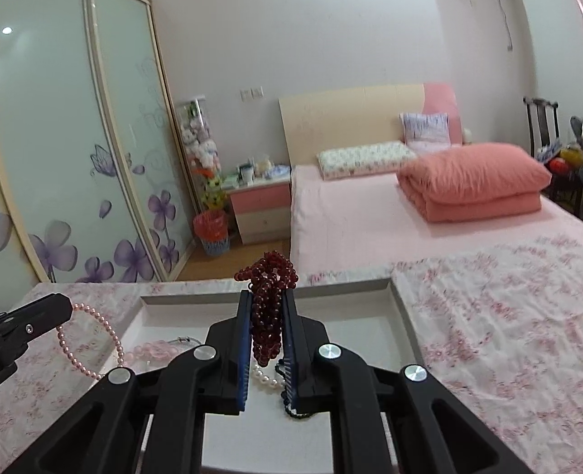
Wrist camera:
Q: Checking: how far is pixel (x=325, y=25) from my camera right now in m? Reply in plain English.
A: Depth: 1.71 metres.
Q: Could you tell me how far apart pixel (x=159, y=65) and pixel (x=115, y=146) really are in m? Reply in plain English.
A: Around 1.02 metres.
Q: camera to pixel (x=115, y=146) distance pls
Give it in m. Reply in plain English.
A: The depth is 1.30 metres.
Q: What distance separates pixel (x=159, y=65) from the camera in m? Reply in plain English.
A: Depth: 1.79 metres.
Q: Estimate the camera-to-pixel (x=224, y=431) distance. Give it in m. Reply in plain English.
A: Around 0.19 metres.
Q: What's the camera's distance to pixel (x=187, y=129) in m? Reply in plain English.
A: Pixel (x=187, y=129) sits about 1.90 metres away.
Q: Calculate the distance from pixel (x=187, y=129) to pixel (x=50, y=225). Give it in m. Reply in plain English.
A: It's about 1.33 metres.
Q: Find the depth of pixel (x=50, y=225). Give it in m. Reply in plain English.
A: It's roughly 0.85 metres from the lens.
